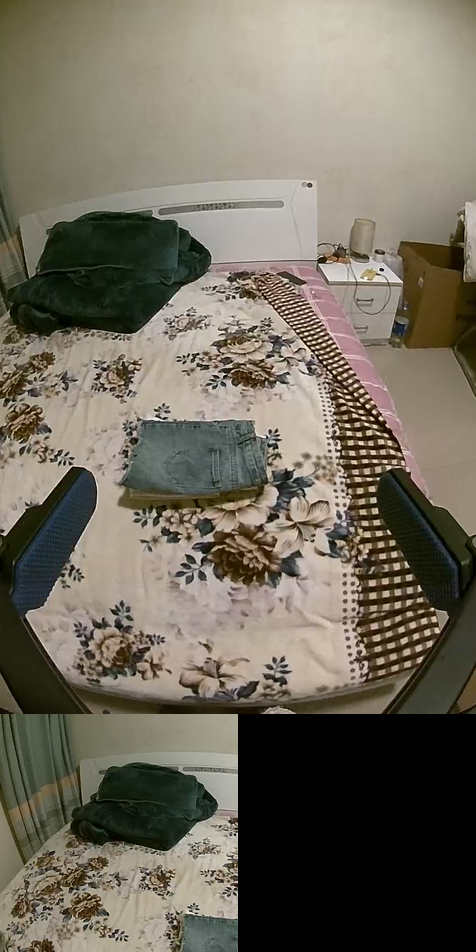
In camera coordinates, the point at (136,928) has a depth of 0.9 meters.
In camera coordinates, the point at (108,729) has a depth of 2.1 meters.
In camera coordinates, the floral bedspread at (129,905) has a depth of 1.1 meters.
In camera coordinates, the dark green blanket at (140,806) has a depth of 1.6 meters.
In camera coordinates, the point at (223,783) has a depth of 1.8 meters.
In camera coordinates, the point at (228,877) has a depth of 1.1 meters.
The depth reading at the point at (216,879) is 1.1 meters.
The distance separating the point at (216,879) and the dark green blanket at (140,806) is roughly 0.7 meters.
